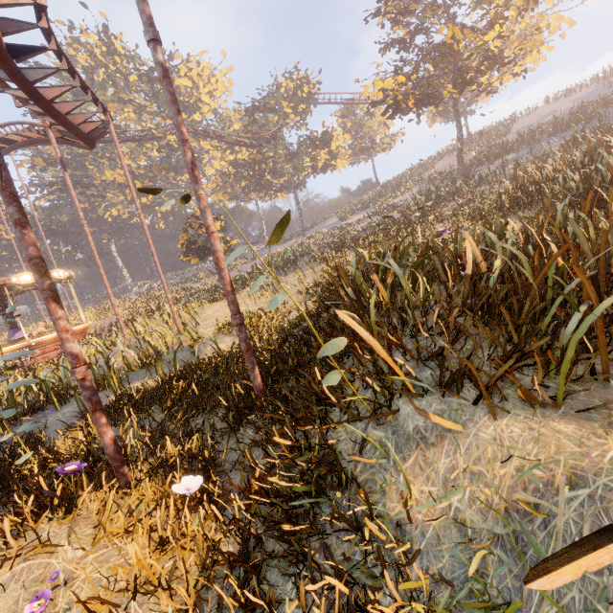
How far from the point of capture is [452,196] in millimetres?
20844

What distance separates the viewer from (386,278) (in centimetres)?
529

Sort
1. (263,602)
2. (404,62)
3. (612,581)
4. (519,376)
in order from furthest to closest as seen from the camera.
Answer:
1. (404,62)
2. (519,376)
3. (263,602)
4. (612,581)

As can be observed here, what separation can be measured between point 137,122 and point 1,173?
55548 mm

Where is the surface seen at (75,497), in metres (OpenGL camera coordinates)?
(-2.57, -2.13, -3.41)

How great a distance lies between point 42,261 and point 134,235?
80.2m

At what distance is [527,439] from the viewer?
1955 mm

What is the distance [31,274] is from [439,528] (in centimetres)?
2299

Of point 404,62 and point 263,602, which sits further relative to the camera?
point 404,62

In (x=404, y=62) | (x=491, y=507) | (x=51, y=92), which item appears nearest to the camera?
(x=491, y=507)

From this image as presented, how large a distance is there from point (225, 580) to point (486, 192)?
67.8 ft

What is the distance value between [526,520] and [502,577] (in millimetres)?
373

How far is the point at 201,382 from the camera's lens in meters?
7.02

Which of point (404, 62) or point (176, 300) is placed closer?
point (404, 62)

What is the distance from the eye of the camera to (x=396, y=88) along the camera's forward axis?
18.5 meters

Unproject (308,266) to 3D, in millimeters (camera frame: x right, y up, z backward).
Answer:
(152, 2529, -19500)

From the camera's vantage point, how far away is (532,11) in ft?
55.8

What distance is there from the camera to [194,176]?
173 inches

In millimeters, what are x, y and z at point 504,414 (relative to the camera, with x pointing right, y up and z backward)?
(1390, -757, -2154)

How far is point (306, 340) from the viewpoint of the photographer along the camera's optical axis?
18.2ft

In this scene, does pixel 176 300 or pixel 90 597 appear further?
pixel 176 300

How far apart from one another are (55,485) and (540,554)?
543 centimetres

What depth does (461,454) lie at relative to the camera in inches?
79.6
